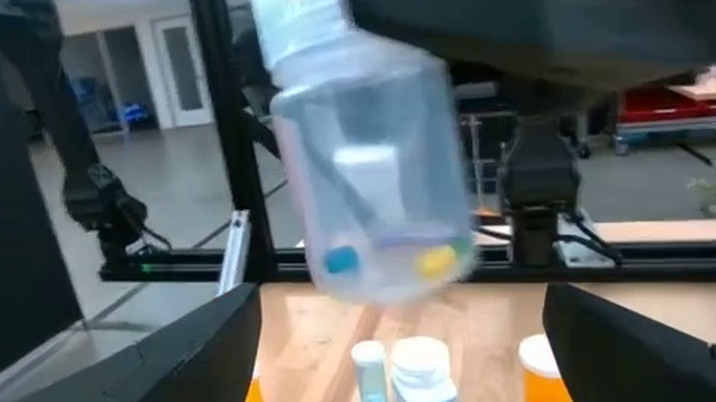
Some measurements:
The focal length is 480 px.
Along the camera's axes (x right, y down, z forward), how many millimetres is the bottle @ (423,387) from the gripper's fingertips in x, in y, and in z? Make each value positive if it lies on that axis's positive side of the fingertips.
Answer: 37, 98, 223
